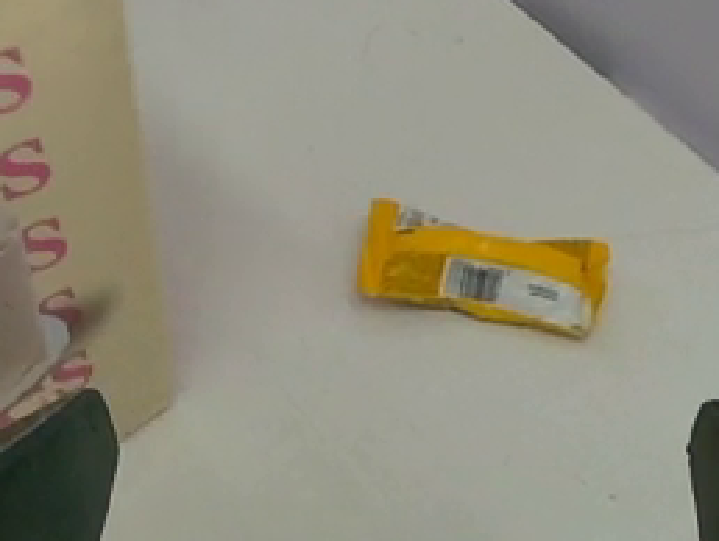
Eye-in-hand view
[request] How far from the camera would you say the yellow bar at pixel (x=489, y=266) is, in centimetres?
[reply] 55.7 centimetres.
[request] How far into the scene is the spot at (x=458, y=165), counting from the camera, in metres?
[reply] 0.640 metres.
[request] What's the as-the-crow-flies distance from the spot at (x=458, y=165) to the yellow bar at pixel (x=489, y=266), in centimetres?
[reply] 10.2 centimetres.
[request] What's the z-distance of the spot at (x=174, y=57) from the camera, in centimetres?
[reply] 68.2 centimetres.
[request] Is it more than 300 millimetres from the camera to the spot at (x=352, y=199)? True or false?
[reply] True.
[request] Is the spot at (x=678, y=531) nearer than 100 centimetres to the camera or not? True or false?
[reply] True.
